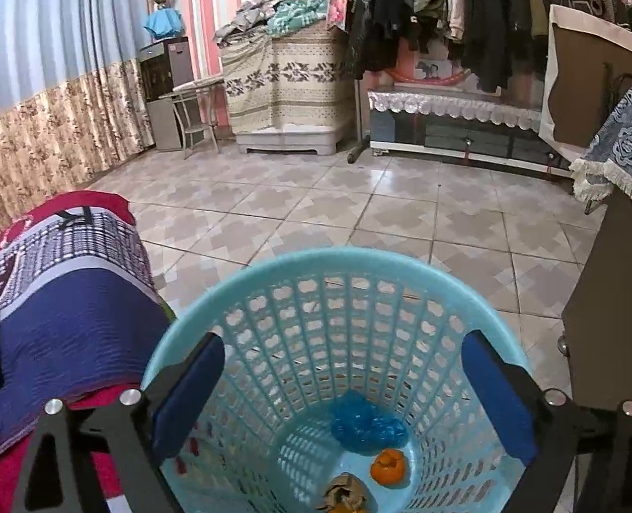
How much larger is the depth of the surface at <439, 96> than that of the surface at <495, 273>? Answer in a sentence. I'd say 0.58 metres.
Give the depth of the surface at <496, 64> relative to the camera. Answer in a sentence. Its depth is about 1.11 metres.
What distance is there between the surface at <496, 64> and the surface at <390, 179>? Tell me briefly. Estimated: 0.85 metres.
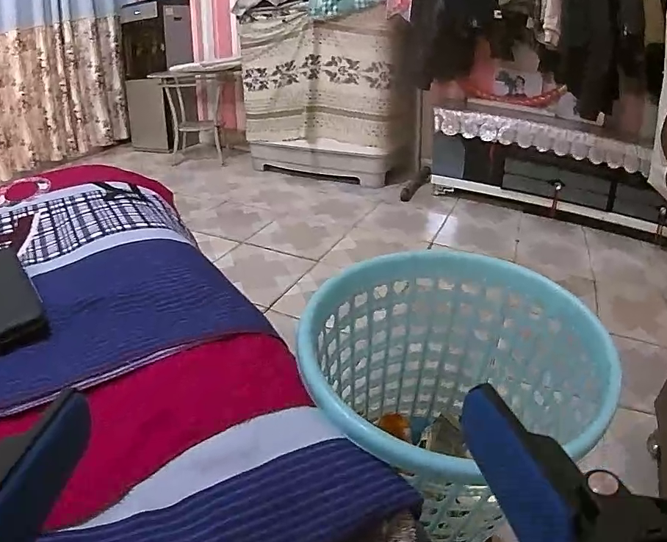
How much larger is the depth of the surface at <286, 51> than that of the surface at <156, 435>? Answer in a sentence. I'd say 1.71 metres.
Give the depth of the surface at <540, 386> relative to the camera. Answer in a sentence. Its depth is about 0.39 metres.
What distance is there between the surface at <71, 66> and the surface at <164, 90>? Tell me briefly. Estimated: 0.67 metres.
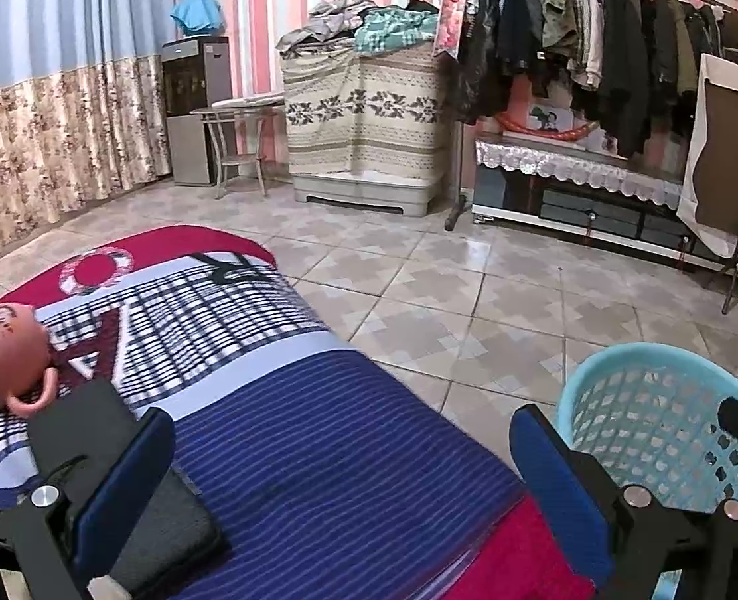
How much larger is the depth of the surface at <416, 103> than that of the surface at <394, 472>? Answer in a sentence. I'd say 1.47 metres.
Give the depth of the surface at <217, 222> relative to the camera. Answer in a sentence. Its depth is about 1.94 metres.
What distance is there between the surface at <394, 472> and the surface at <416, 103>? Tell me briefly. Estimated: 1.78 metres.
